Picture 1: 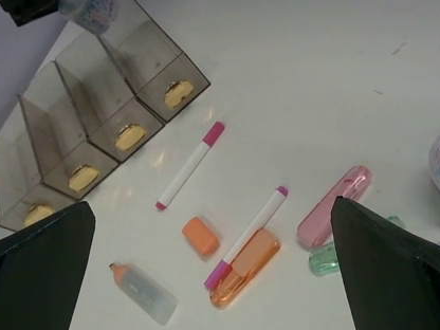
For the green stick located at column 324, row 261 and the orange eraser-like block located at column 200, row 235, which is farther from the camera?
Between the green stick located at column 324, row 261 and the orange eraser-like block located at column 200, row 235, the one lying at greater depth is the orange eraser-like block.
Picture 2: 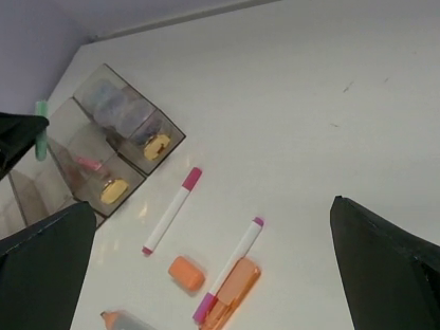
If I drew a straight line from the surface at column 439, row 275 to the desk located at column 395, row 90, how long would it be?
The surface at column 439, row 275 and the desk located at column 395, row 90 are 40.8 centimeters apart.
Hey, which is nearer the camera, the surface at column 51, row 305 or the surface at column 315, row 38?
Weighing the surface at column 51, row 305 against the surface at column 315, row 38 for camera distance, the nearer is the surface at column 51, row 305.
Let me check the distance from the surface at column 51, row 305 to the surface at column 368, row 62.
distance from the surface at column 51, row 305 to the surface at column 368, row 62 is roughly 45.9 centimeters
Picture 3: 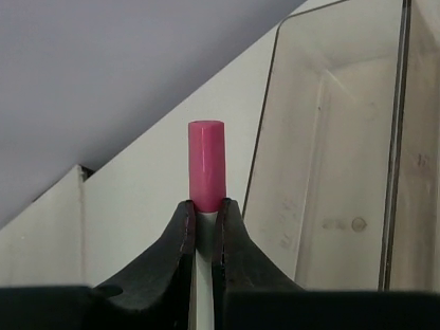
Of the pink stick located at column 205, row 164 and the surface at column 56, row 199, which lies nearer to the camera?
Looking at the pink stick located at column 205, row 164 and the surface at column 56, row 199, the camera sits closer to the pink stick located at column 205, row 164.
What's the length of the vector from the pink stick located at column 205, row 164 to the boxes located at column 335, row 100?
Taking depth into account, the pink stick located at column 205, row 164 and the boxes located at column 335, row 100 are 17.1 centimeters apart.
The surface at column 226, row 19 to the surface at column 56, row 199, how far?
The distance separating the surface at column 226, row 19 and the surface at column 56, row 199 is roughly 27.4 centimeters.
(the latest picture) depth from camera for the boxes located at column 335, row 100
The distance from the camera to the boxes located at column 335, row 100 is 27.7 centimeters.
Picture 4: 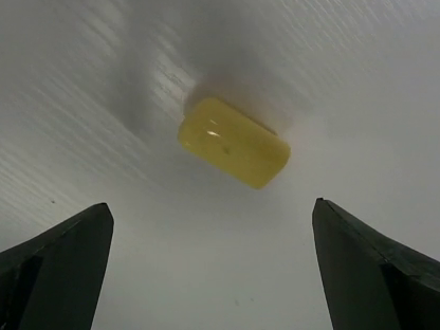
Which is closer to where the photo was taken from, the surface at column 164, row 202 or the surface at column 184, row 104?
In the depth comparison of the surface at column 164, row 202 and the surface at column 184, row 104, the closer one is the surface at column 184, row 104.
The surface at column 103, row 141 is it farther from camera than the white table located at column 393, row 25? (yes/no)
Yes.
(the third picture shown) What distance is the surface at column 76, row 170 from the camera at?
Along the camera's viewing axis, the surface at column 76, row 170 is 46.1 centimeters out.
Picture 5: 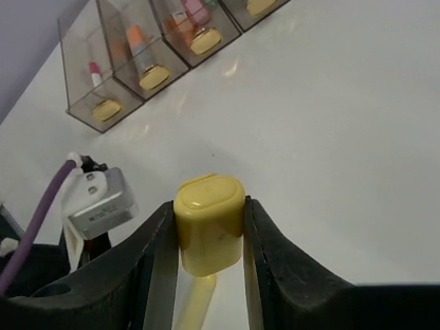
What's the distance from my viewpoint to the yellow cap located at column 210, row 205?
The distance between the lens and the yellow cap located at column 210, row 205 is 13.3 centimeters.
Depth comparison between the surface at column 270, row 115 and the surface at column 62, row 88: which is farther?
Between the surface at column 270, row 115 and the surface at column 62, row 88, the one lying at greater depth is the surface at column 62, row 88.
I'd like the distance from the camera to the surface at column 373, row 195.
From the lens, the surface at column 373, row 195 is about 35.5 centimeters away.
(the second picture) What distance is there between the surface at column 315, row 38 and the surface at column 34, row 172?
Measured point to point, the surface at column 315, row 38 and the surface at column 34, row 172 are 51.5 centimeters apart.
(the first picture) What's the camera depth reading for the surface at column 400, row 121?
Looking through the camera, the surface at column 400, row 121 is about 38.5 centimeters away.
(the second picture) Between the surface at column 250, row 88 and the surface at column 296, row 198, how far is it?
The estimated distance from the surface at column 250, row 88 to the surface at column 296, row 198 is 19.4 centimeters.
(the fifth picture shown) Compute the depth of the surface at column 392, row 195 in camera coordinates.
Along the camera's viewing axis, the surface at column 392, row 195 is 34.6 centimeters out.
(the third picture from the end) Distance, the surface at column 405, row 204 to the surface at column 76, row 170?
The surface at column 405, row 204 and the surface at column 76, row 170 are 36.5 centimeters apart.
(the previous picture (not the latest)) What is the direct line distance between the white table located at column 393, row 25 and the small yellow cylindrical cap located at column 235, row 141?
In the real scene, the white table located at column 393, row 25 and the small yellow cylindrical cap located at column 235, row 141 are separated by 6.8 centimeters, point to point.
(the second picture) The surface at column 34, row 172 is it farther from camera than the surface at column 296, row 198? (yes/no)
Yes.
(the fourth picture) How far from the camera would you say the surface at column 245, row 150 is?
The surface at column 245, row 150 appears at a camera distance of 15.5 centimeters.
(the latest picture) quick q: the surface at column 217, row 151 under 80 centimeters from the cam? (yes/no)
Yes.
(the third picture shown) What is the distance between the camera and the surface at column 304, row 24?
In camera coordinates, the surface at column 304, row 24 has a depth of 25.2 centimeters.
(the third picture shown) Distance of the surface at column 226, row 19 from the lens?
The camera is separated from the surface at column 226, row 19 by 35.3 centimeters.
